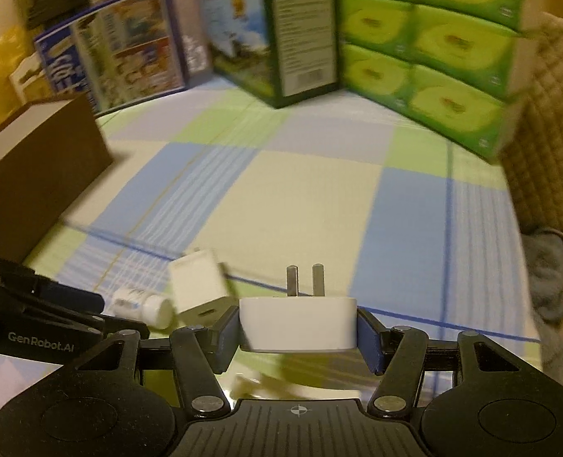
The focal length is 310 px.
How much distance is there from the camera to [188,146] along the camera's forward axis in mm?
397

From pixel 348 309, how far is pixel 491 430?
84 millimetres

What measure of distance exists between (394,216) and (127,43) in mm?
532

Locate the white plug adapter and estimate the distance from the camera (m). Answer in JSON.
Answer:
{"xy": [298, 323], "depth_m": 0.123}

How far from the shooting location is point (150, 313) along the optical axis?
210mm

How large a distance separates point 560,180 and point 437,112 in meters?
0.338

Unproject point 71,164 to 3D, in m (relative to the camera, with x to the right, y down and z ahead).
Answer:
(-0.278, -0.086, 0.339)

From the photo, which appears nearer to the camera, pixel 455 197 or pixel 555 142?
pixel 455 197

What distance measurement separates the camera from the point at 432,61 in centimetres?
30.0

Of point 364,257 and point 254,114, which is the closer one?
point 364,257

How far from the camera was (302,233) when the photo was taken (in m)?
0.273

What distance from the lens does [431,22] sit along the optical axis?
26.9cm

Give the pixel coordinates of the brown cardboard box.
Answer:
(28, 184)

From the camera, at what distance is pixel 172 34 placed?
45.4cm

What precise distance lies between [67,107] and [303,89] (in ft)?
1.094

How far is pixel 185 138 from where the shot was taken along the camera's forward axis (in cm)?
41.3

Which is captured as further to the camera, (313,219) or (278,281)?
(313,219)

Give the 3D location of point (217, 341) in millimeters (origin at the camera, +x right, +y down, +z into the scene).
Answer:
(-22, 38, 101)

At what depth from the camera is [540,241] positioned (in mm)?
452
